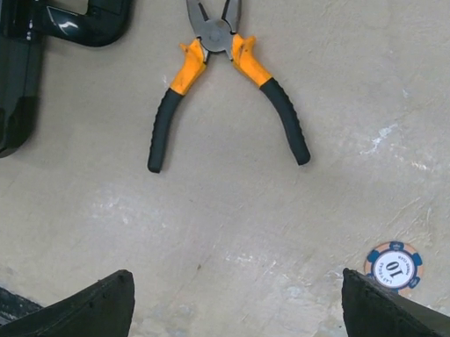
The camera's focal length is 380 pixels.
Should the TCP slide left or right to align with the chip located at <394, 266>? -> right
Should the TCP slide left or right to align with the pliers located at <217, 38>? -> left
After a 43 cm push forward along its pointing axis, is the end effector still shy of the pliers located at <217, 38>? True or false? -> false
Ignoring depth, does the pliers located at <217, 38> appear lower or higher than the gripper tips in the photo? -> higher
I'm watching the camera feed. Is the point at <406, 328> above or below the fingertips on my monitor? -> below
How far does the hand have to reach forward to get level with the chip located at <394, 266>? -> 7.7 cm
